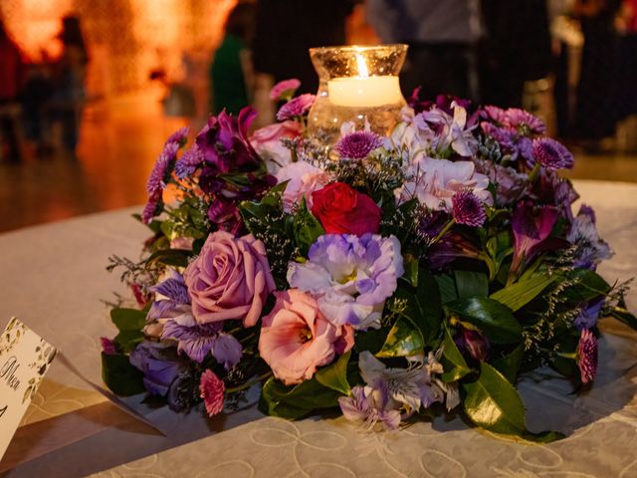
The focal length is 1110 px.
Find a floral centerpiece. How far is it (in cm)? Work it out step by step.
Position in the image: (364, 268)
Edge pixels: (125, 280), (611, 252)
Apparent size = √((611 - 125)² + (280 - 252)²) = 487 px
Actual size ≈ 37.3 cm
Distance from the camera = focal length × actual size / apparent size = 1110 × 37.3 / 487 = 85.0 cm
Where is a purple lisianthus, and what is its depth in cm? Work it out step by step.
Position in the image: (350, 276)
Edge pixels: (290, 283), (403, 270)
Apparent size = √((403 - 290)² + (283 - 270)²) = 114 px
Actual size ≈ 8.3 cm
Distance from the camera = focal length × actual size / apparent size = 1110 × 8.3 / 114 = 80.8 cm
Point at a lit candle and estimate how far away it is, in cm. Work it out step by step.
Position in the image: (364, 89)
Edge pixels: (327, 89), (399, 89)
Apparent size = 399 - 327 = 72 px
Actual size ≈ 6.2 cm
Distance from the camera = focal length × actual size / apparent size = 1110 × 6.2 / 72 = 95.6 cm
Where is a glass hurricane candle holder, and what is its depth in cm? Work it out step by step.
Position in the image: (356, 89)
Edge pixels: (308, 126), (406, 49)
Apparent size = √((406 - 308)² + (126 - 49)²) = 125 px
Actual size ≈ 11.0 cm
Distance from the camera = focal length × actual size / apparent size = 1110 × 11.0 / 125 = 97.7 cm
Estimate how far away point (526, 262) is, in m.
0.86
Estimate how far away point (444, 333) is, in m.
0.83
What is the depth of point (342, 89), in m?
0.97
